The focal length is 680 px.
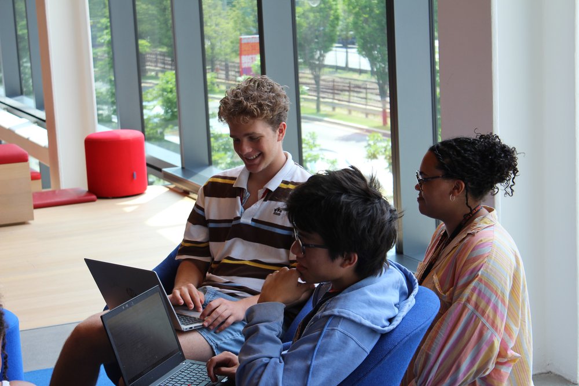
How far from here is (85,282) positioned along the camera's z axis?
4.72 meters

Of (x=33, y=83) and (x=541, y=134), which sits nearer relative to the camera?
(x=541, y=134)

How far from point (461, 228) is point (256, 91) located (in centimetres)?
88

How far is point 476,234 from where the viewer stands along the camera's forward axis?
205 cm

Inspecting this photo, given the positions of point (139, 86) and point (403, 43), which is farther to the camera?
point (139, 86)

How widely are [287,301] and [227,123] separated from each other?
0.77 metres

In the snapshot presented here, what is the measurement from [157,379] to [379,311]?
69cm

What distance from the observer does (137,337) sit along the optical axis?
6.07ft

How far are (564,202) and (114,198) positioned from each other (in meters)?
5.34

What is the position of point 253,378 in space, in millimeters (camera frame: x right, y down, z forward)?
(-83, 432, 1594)

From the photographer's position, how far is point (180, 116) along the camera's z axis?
7.43 metres

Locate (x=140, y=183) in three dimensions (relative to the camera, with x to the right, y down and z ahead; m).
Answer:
(-1.60, -0.11, 7.33)

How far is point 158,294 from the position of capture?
200cm

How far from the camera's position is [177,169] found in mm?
7723

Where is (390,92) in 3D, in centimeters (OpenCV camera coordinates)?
(58, -58, 395)

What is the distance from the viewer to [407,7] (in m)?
3.89

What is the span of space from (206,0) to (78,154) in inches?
96.8

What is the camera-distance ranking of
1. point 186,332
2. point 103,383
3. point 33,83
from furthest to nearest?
point 33,83 → point 103,383 → point 186,332

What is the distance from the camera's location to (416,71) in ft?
13.0

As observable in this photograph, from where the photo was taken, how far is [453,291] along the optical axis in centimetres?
203

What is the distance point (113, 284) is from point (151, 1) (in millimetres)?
6943

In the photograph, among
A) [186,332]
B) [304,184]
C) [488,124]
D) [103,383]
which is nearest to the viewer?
[304,184]

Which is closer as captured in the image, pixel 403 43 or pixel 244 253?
pixel 244 253
